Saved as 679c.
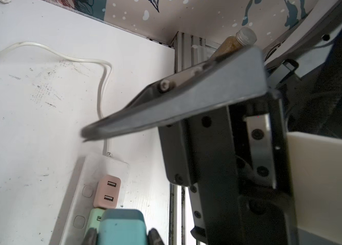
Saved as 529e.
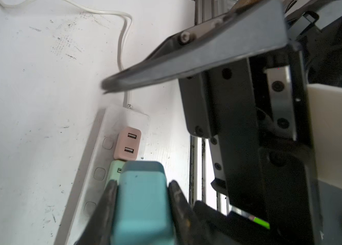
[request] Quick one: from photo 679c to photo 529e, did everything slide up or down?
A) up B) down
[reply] A
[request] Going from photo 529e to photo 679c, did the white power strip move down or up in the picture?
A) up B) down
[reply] B
